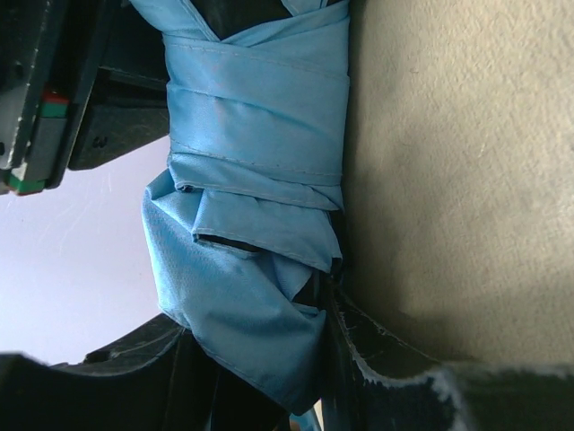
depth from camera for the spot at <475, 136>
around 3.0 in
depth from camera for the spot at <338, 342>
around 3.5 in
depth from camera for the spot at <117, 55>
around 4.2 in
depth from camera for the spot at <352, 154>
around 4.8 in
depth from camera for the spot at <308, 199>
around 4.3 in
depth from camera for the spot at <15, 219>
around 23.0 in
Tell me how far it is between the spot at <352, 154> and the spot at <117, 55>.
around 2.9 in
